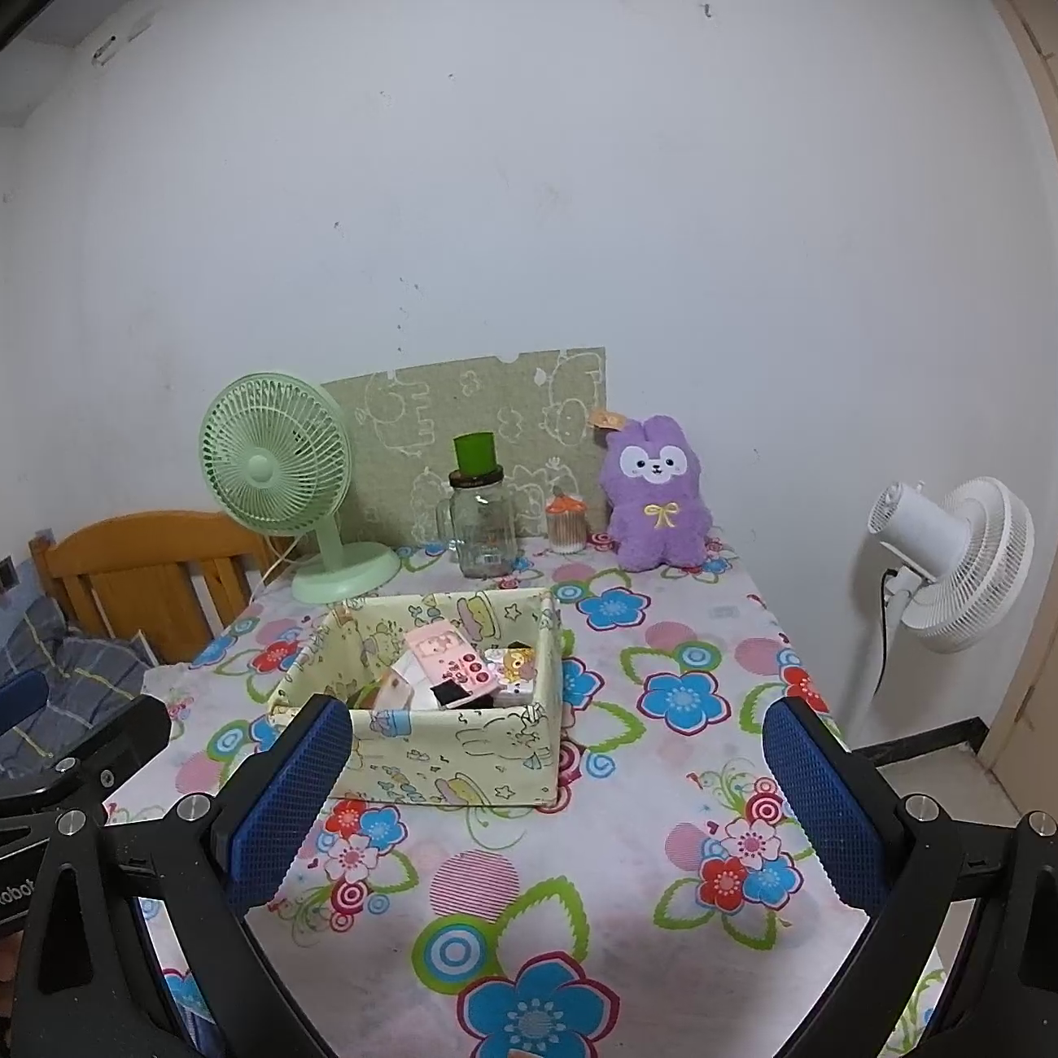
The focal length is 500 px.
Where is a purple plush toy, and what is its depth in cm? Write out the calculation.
Location: (662, 519)
Endpoints: (610, 503), (698, 487)
Apparent size = √((698 - 610)² + (503 - 487)²) = 89 px
Real size ≈ 12.2 cm
Distance = focal length × real size / apparent size = 500 × 12.2 / 89 = 68.5 cm
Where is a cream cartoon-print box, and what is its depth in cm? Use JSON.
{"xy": [458, 758], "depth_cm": 30.3}
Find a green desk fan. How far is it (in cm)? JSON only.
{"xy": [273, 446], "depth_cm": 51.4}
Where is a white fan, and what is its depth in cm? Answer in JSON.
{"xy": [964, 548], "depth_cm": 55.9}
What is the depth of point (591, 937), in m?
0.230
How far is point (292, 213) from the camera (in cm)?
58.2
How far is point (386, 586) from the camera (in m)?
0.685
